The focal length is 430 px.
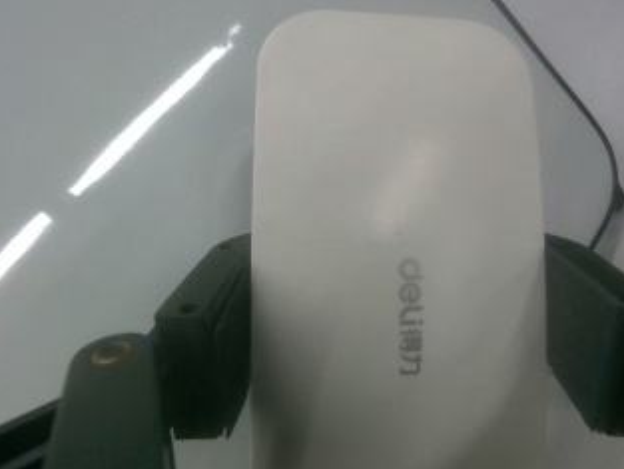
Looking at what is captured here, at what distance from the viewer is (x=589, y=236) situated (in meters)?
0.176

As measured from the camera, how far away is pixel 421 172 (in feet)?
0.284

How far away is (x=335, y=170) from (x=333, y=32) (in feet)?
0.099

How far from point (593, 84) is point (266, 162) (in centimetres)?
27.0

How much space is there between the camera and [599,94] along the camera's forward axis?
10.01 inches

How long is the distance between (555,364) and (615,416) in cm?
1.7

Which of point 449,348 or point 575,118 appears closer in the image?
point 449,348

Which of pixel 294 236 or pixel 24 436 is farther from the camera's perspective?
pixel 294 236

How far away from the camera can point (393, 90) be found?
0.089 metres

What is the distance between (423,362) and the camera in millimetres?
82

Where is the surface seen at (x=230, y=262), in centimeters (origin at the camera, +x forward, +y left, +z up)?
(8.7, 1.6, -0.5)

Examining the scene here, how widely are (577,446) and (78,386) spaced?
0.179 m

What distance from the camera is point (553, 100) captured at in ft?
0.577

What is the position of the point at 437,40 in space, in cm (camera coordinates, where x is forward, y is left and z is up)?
(9.0, -2.7, 4.2)

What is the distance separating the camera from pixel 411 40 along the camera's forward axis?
0.297ft

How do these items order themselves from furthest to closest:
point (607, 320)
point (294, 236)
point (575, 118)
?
point (575, 118) > point (294, 236) > point (607, 320)

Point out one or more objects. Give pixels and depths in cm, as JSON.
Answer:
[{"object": "white eraser", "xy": [399, 244], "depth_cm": 8.5}]

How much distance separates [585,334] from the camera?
71mm
